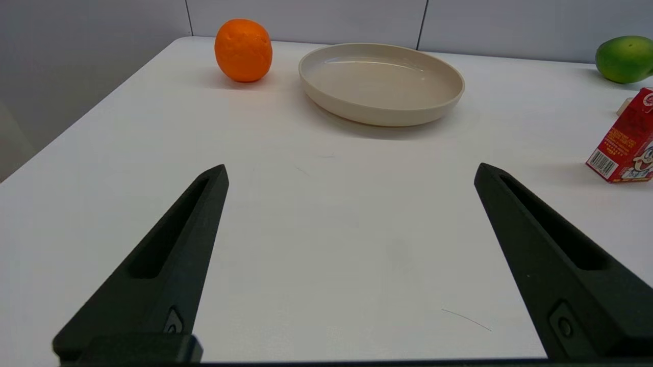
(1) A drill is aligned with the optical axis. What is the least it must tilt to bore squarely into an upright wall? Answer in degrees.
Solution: 41
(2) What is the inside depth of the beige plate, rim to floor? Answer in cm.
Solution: 2.8
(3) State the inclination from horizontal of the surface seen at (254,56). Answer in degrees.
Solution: 86
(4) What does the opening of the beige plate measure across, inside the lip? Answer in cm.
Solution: 20.1
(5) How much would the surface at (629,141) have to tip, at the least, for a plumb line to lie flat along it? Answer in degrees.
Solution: 2
